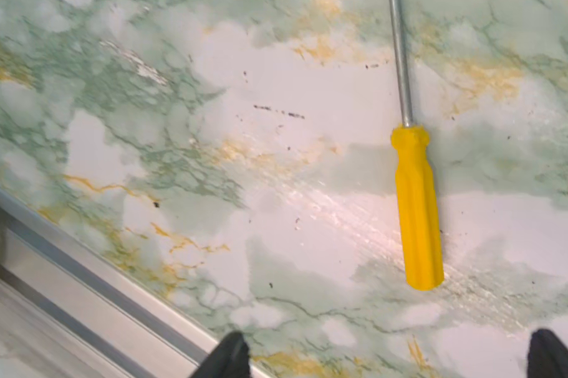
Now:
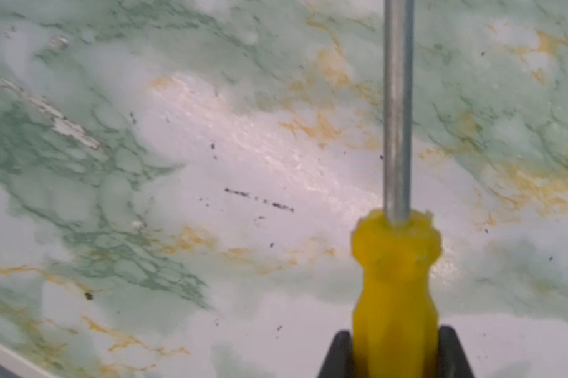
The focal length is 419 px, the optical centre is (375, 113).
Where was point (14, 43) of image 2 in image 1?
[115, 15]
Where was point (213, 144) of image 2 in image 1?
[245, 71]
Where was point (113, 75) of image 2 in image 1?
[177, 28]
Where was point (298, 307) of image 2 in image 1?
[311, 199]
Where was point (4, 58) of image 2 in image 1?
[108, 26]
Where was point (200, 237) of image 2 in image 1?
[236, 146]
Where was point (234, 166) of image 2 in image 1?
[260, 86]
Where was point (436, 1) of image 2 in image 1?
out of view
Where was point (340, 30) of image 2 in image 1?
out of view
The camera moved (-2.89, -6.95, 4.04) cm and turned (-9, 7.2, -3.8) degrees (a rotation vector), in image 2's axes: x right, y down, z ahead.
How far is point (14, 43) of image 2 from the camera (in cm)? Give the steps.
Same point in image 1: (115, 15)
Lens distortion: small
Corrected for the turn = (115, 15) rotated by (9, -7.2, 3.8) degrees = (28, -93)
Disparity in y = -93 − 43 = -136 px
Pixels from centre = -93 − 113 = -206 px
Depth = (focal length × move down − pixels from centre × move ahead) / disparity = (419 × (-6.95) − (-206) × 4.04) / (-136) = (-2912.05 − (-832.24)) / (-136) = -2079.81 / (-136) = 15.3 cm
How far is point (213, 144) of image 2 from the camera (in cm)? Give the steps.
Same point in image 1: (245, 71)
Lens distortion: small
Corrected for the turn = (245, 71) rotated by (9, -7.2, 3.8) degrees = (185, -12)
Disparity in y = -12 − 144 = -156 px
Pixels from centre = -12 − 113 = -125 px
Depth = (focal length × move down − pixels from centre × move ahead) / disparity = (419 × (-6.95) − (-125) × 4.04) / (-156) = (-2912.05 − (-505)) / (-156) = -2407.05 / (-156) = 15.4 cm
